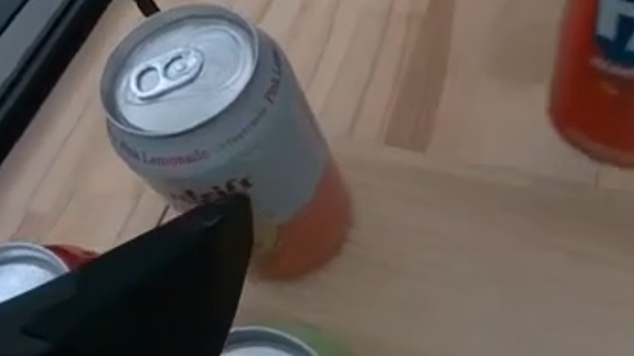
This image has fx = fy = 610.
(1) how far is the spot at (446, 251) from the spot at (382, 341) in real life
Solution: Straight-line distance, the spot at (382, 341) to the spot at (446, 251): 49 mm.
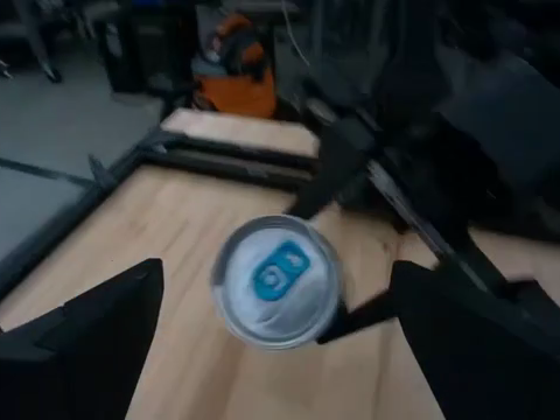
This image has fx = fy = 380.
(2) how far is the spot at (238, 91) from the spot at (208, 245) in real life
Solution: Straight-line distance, the spot at (208, 245) to the spot at (238, 91): 1720 mm.
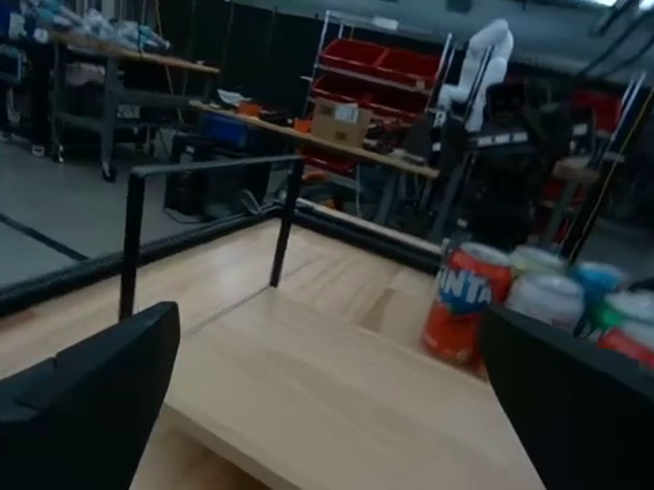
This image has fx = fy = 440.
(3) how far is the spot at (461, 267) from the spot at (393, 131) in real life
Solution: Straight-line distance, the spot at (393, 131) to the spot at (461, 267): 2889 mm.
